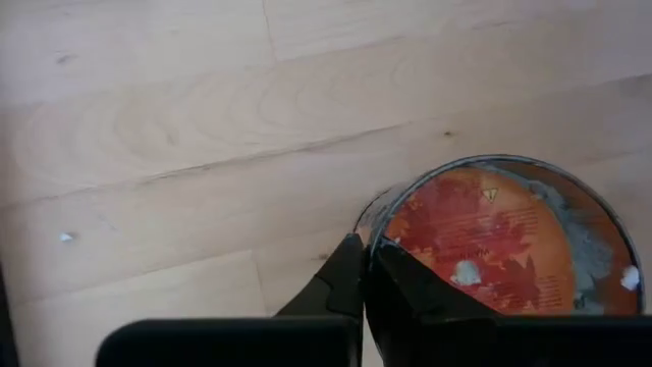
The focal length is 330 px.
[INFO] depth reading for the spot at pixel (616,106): 20.1 cm
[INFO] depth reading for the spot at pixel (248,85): 17.0 cm
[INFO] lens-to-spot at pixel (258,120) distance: 17.0 cm
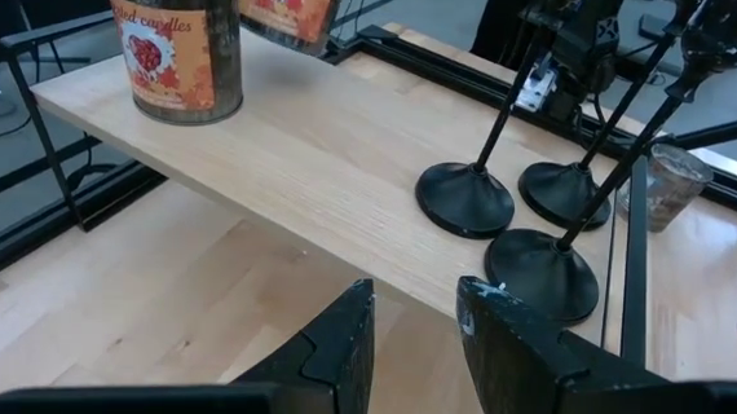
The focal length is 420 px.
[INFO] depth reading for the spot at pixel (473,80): 74.0 cm
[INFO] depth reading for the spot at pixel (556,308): 22.3 cm
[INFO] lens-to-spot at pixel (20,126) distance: 167.8 cm
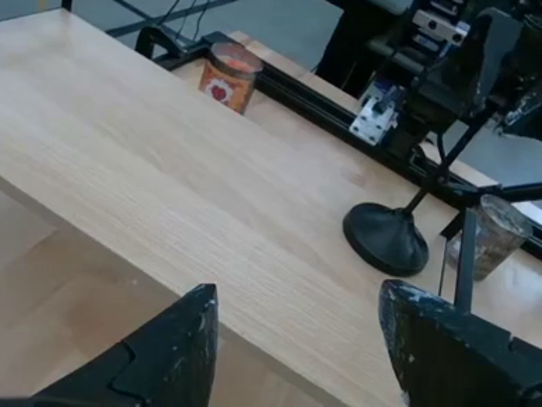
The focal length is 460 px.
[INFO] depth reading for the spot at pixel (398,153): 75.4 cm
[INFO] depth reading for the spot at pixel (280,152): 37.9 cm
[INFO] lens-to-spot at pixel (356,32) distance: 100.8 cm
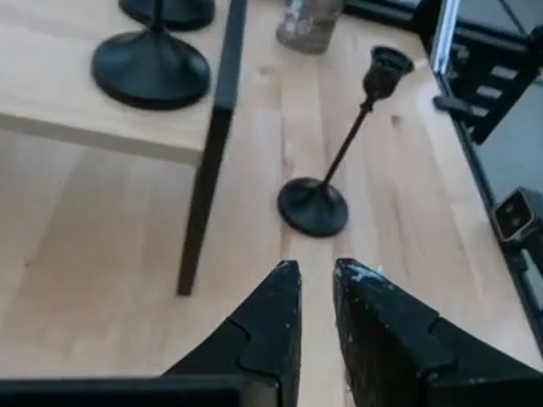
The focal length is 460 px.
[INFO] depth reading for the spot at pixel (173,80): 25.5 cm
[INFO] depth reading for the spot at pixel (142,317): 32.6 cm
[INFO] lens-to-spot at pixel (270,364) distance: 6.1 cm
